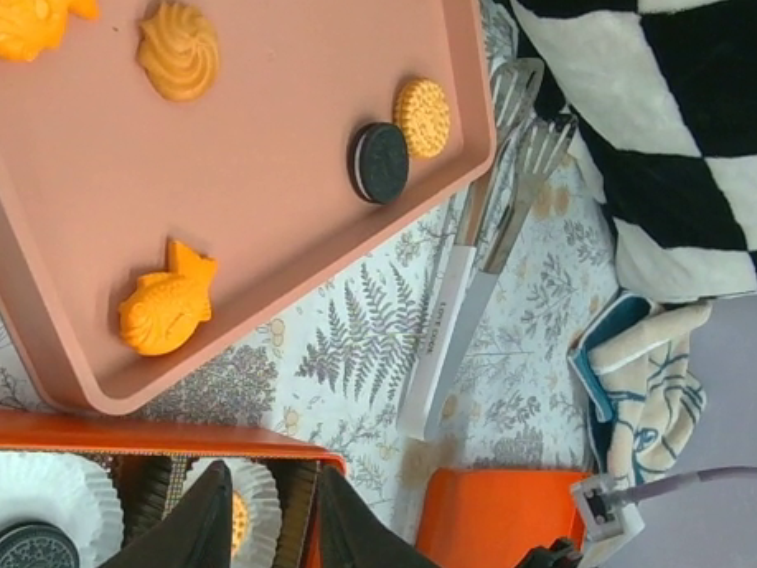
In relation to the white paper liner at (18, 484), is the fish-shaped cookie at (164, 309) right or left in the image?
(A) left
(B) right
B
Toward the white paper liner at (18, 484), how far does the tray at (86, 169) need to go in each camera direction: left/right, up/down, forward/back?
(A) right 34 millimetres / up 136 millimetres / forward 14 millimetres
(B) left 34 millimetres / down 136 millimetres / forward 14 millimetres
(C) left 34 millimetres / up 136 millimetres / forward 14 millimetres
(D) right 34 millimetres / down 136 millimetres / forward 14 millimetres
B
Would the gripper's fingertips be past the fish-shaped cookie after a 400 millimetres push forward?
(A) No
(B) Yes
B
